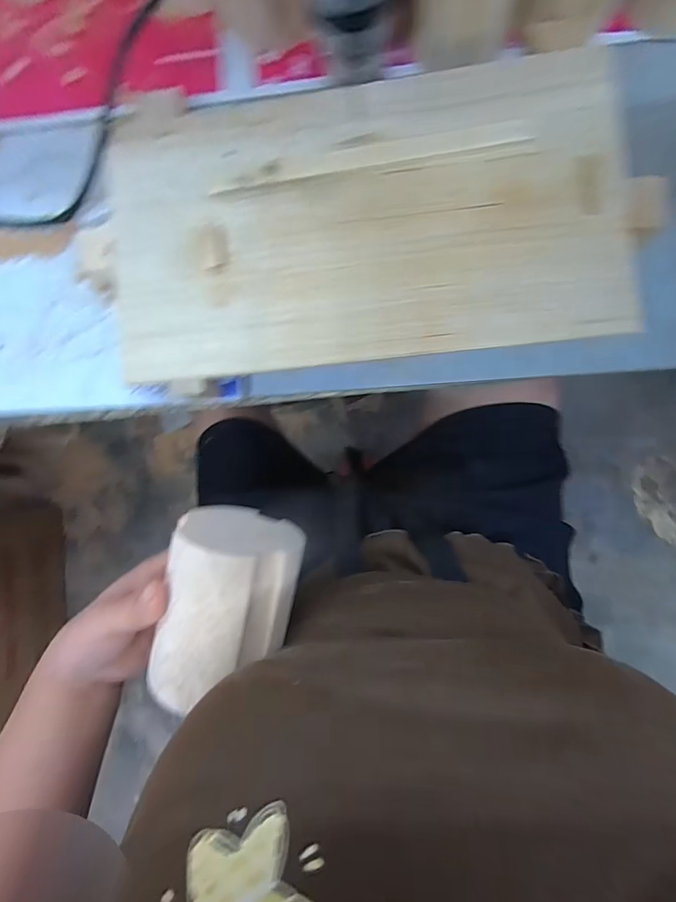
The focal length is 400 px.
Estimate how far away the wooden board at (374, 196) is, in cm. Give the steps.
Opposite edges: (114, 243), (628, 189)
Real span ≈ 39.2 cm
Span in pixels = √((628 − 114)² + (243 − 189)²) = 517 px
Depth = focal length × real span ÷ span in pixels = 400 × 39.2 ÷ 517 = 30.3 cm
